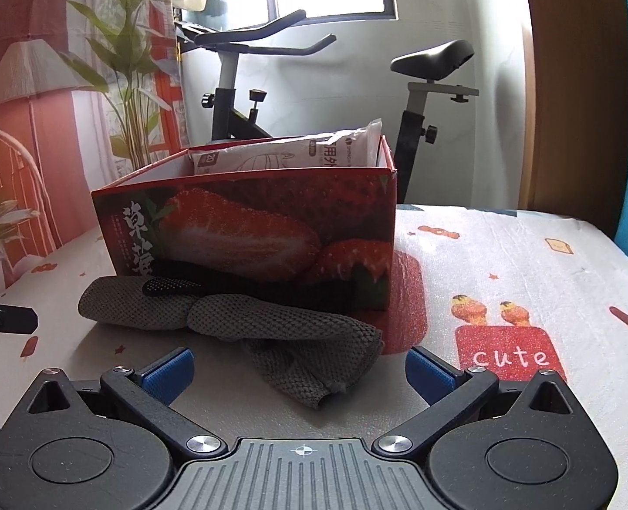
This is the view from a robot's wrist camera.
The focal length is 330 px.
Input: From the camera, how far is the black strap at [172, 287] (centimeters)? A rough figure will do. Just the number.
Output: 25
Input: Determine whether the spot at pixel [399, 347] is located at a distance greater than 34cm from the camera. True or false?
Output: false
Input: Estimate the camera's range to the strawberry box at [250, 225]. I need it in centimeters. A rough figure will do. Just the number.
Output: 27
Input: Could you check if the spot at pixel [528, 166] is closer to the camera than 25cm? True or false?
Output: false
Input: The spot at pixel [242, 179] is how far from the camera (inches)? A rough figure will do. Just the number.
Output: 10
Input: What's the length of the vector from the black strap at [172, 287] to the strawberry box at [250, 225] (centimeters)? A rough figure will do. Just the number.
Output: 8
